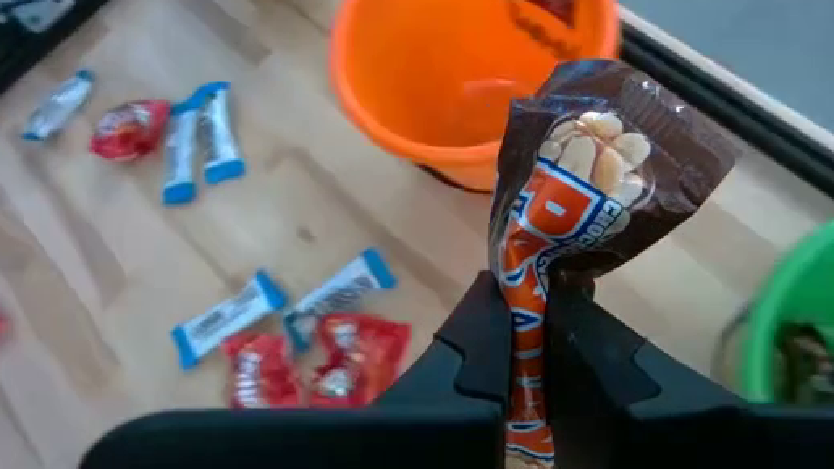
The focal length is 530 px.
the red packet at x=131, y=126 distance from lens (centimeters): 46.0
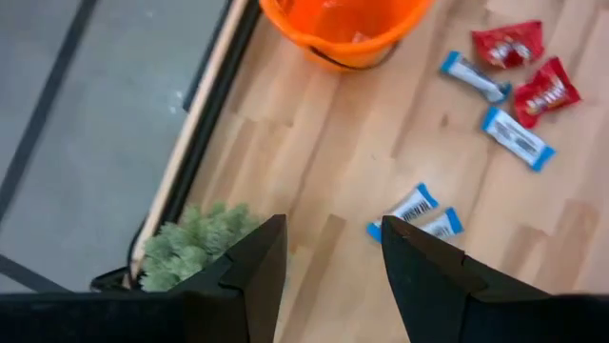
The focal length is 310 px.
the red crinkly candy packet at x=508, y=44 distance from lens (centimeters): 36.8
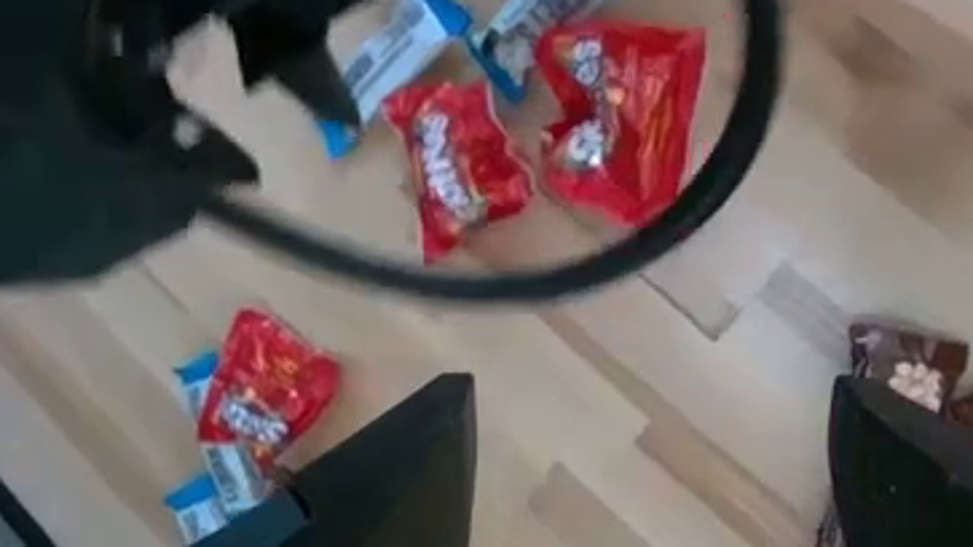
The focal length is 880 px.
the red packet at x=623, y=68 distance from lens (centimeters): 33.6
